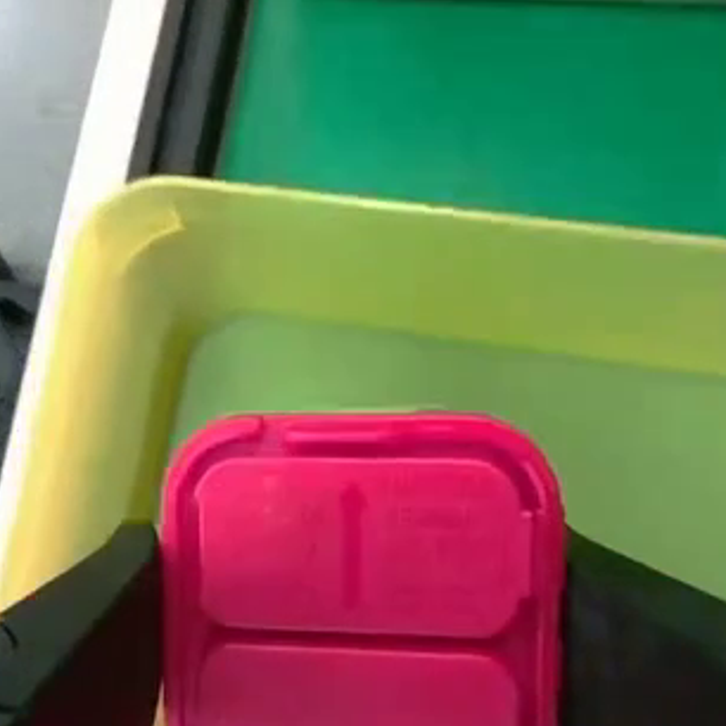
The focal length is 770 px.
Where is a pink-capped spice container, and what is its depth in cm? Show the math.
Position in the image: (366, 525)
Endpoints: (167, 629), (556, 629)
Size in pixels = 556 - 167 = 389 px
Physical size ~ 4.7 cm
Depth = focal length * physical size / size in pixels = 770 * 4.7 / 389 = 9.3 cm
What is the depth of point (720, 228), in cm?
20.9
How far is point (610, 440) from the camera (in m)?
0.201
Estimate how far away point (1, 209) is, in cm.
123.1
